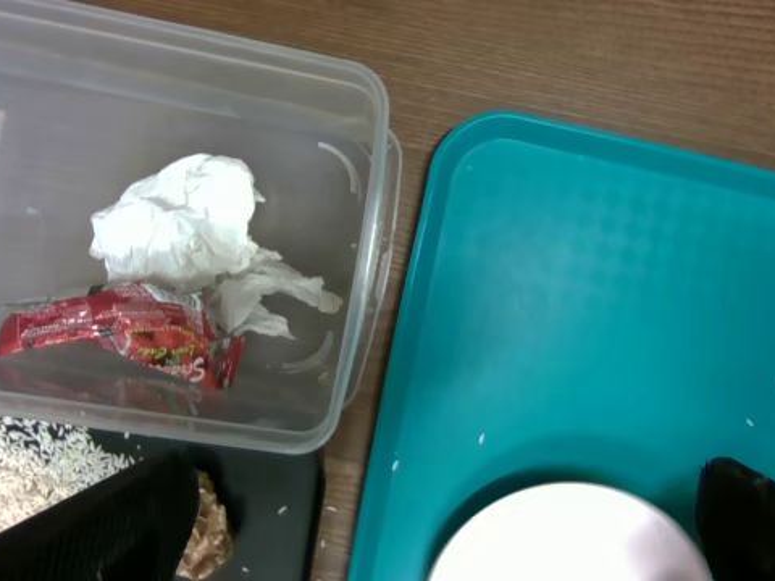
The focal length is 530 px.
The side offset from the fingertips to the red wrapper works out to 18.4 cm to the left.
The along-axis distance from the fingertips to the red wrapper works out to 17.9 cm.
